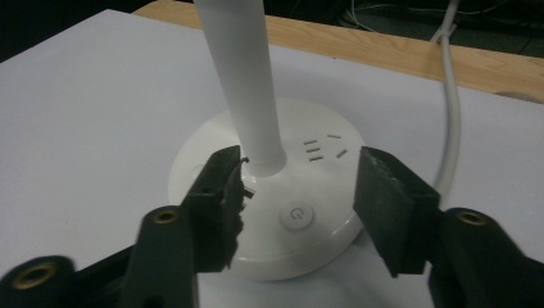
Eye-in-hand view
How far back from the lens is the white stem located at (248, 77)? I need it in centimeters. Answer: About 10.9 cm.
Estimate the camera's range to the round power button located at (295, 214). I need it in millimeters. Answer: About 134 mm.
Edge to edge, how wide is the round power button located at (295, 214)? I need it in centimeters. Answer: About 1.7 cm.
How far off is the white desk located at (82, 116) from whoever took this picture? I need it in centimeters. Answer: About 26.3 cm.
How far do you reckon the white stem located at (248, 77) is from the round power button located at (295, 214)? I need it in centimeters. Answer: About 6.8 cm.
